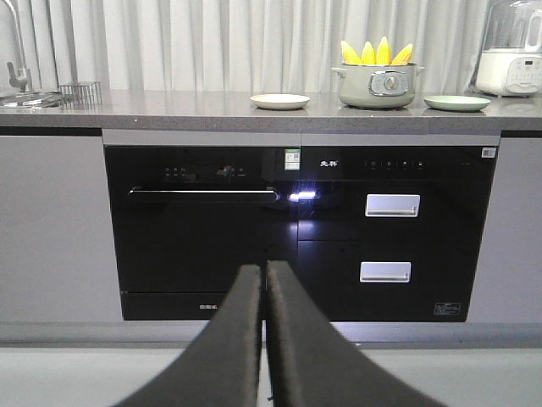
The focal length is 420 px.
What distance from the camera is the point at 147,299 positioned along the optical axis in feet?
4.388

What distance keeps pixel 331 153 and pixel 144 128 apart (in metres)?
0.519

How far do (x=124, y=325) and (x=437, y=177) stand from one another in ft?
3.549

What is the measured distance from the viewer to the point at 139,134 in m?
1.151

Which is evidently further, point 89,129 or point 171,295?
point 171,295

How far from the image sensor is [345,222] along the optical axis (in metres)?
1.244

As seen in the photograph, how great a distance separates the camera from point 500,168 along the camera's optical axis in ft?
3.903

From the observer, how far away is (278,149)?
116.1 centimetres

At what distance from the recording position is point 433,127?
44.89 inches

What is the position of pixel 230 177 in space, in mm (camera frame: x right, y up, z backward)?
(-86, 22, -1191)

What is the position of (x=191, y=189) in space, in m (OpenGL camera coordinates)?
(-0.198, -0.012, -1.200)

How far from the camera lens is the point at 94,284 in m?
1.320

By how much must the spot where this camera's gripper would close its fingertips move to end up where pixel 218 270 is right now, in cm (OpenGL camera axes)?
(-13.1, -23.3, -118.2)

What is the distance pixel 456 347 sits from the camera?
143.1cm

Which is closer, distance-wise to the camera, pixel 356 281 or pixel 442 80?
pixel 356 281

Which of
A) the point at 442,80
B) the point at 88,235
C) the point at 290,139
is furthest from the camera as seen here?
the point at 442,80

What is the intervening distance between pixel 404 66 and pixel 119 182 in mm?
900

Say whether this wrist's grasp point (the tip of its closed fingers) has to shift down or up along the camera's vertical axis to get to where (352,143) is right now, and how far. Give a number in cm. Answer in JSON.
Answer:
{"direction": "up", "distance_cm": 14.4}

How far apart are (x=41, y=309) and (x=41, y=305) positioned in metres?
0.013

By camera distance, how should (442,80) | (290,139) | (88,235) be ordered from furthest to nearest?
(442,80), (88,235), (290,139)

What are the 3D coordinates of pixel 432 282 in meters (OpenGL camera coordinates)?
(0.531, -0.302, -1.312)

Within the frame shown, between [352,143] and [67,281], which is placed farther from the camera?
[67,281]

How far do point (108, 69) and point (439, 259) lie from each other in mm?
1415

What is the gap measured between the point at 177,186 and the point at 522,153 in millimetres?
968

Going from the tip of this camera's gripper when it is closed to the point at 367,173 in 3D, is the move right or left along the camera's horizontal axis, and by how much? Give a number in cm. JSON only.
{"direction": "right", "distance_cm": 30.0}

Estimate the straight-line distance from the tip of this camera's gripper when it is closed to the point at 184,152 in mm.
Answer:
1067

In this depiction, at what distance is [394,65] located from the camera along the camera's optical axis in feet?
4.128
